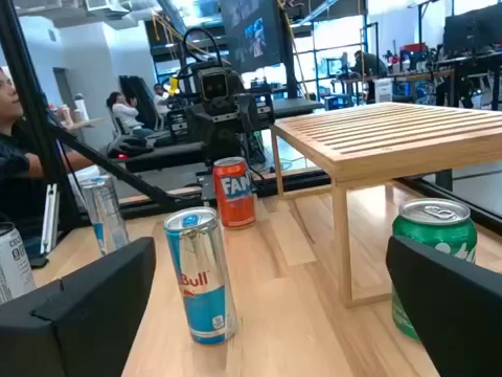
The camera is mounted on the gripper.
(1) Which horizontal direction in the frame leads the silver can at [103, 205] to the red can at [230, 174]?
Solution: right
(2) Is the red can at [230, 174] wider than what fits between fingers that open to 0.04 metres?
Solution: yes
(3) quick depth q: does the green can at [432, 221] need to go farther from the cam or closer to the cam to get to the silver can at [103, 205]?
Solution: farther
